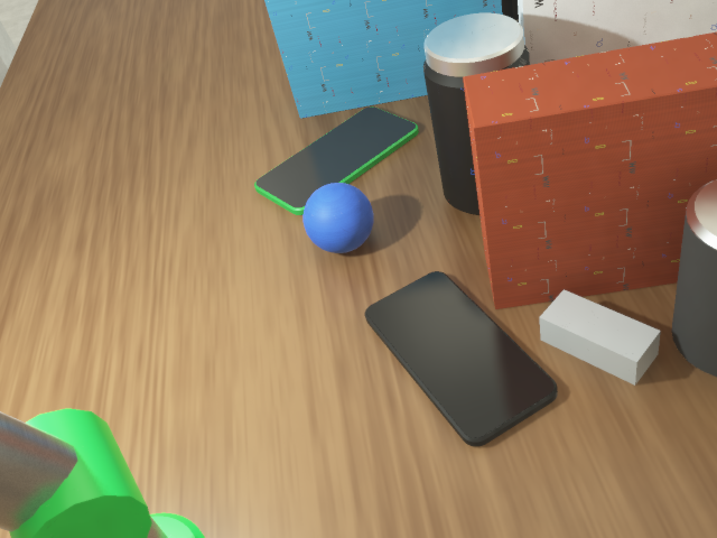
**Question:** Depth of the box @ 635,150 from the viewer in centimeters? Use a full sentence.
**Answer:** The z-distance from the camera to the box @ 635,150 is 43.9 centimetres.

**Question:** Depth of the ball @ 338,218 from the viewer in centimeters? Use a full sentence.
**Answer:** The z-distance from the camera to the ball @ 338,218 is 57.3 centimetres.

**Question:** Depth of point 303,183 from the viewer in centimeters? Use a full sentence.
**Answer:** The z-distance from the camera to point 303,183 is 68.2 centimetres.

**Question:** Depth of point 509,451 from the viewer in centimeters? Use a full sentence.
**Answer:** The z-distance from the camera to point 509,451 is 44.8 centimetres.

